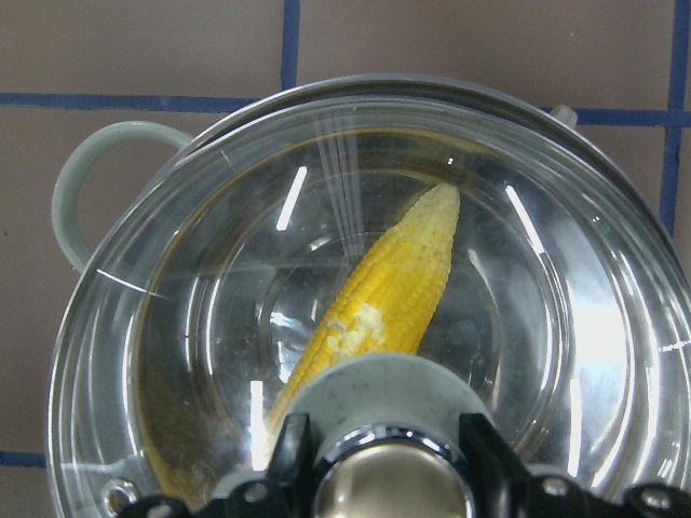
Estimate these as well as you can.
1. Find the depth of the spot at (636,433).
208 mm
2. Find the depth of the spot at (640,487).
102 mm
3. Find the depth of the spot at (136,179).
321 mm
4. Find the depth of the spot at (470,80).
310 mm
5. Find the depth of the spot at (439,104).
186 mm
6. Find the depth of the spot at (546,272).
251 mm
